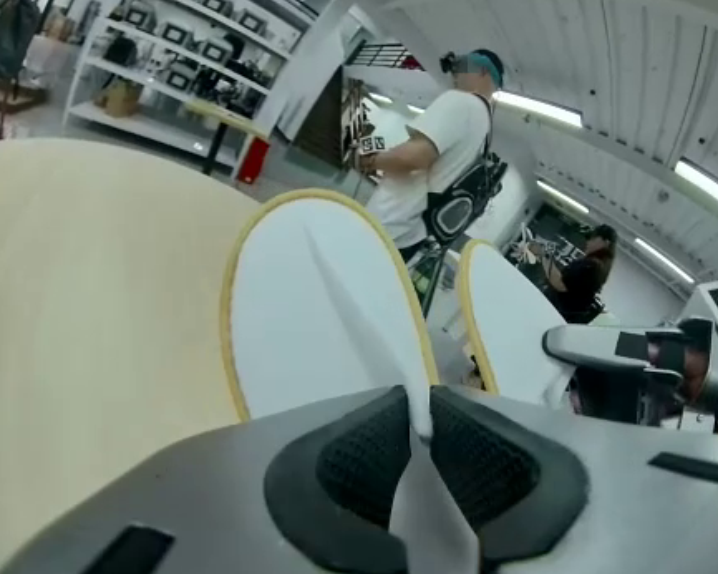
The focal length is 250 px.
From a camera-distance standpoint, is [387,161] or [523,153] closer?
[387,161]

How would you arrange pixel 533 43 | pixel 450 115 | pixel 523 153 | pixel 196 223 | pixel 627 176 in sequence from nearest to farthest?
1. pixel 196 223
2. pixel 450 115
3. pixel 533 43
4. pixel 627 176
5. pixel 523 153

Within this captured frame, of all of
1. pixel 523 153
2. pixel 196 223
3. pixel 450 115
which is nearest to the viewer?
pixel 196 223

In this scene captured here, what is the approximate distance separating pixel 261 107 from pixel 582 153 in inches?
175.99

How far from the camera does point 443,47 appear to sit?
255.9 cm

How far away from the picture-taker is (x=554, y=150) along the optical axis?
300.8 cm

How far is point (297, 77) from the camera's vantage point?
245.0cm

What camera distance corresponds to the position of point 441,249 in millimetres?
913

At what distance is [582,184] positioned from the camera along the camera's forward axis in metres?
3.255

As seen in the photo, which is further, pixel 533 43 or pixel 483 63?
pixel 533 43

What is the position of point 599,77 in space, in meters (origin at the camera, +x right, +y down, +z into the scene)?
(2.070, -1.939, 1.125)

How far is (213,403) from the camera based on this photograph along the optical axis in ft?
0.839

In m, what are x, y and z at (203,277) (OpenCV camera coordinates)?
(-0.252, -0.011, 0.393)

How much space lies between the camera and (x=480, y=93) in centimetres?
72.0

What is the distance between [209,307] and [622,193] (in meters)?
4.935

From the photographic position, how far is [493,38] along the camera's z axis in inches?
68.82

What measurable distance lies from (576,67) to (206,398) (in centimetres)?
322.4

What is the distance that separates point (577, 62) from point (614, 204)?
10.275 feet

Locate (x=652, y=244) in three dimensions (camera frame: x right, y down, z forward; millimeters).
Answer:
(4792, -603, 2334)

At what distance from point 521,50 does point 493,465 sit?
11.188 feet

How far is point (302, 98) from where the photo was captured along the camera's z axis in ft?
14.397

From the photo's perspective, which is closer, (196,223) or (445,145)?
(196,223)

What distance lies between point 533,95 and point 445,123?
3.153 m
